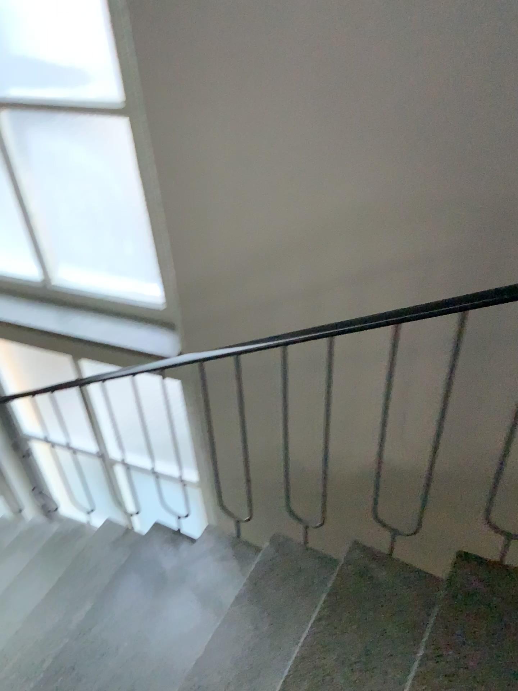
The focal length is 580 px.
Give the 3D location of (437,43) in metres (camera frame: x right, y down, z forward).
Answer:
(0.41, -0.67, 1.32)

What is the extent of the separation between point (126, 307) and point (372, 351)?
1.18 m

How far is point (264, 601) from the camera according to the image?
1.88 m

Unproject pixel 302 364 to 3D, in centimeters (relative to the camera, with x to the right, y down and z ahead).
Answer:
(16, 10, 210)

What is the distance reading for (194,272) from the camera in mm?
2010

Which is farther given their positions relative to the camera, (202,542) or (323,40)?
(202,542)

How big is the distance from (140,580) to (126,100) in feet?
5.95

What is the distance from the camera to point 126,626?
2145mm

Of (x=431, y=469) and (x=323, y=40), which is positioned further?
(x=431, y=469)

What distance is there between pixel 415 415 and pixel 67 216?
161cm

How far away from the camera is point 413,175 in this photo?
1.52 meters

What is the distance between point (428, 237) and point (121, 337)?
145cm

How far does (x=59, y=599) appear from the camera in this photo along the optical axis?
249 centimetres

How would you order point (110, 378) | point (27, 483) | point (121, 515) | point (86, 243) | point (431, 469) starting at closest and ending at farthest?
point (431, 469)
point (110, 378)
point (86, 243)
point (121, 515)
point (27, 483)

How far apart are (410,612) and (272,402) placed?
913 mm

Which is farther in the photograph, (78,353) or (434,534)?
(78,353)

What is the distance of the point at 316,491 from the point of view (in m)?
2.49

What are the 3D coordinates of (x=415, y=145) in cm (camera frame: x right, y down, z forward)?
(40, -49, 147)

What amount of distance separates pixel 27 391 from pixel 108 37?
6.81 ft

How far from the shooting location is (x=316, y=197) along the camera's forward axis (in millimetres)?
1667

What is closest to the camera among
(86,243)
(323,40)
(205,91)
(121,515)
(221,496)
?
(323,40)

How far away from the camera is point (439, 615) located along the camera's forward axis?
4.84 ft

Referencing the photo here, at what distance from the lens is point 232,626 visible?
1831 millimetres
